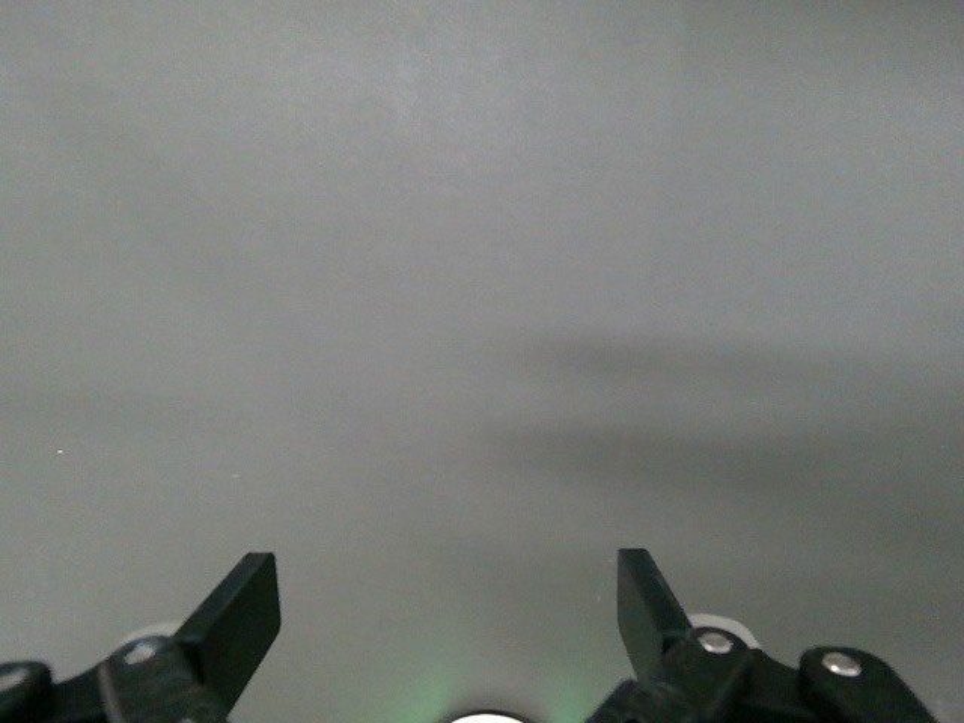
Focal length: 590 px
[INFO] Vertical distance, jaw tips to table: 37 cm
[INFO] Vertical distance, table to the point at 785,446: 0 cm
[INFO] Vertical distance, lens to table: 51 cm
